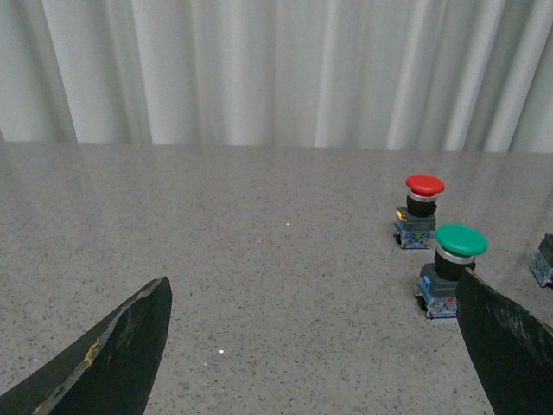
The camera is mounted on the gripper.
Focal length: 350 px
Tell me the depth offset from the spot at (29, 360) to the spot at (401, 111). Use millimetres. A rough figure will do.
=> 395 millimetres.
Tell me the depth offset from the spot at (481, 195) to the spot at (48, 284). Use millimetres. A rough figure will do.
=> -179 millimetres.
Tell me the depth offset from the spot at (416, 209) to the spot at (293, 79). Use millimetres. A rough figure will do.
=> 273 millimetres.
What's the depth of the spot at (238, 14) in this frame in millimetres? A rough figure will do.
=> 568 millimetres.
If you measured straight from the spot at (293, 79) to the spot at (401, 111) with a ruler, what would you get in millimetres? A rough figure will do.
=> 211 millimetres.
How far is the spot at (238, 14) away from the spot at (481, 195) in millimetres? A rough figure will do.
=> 479 millimetres.
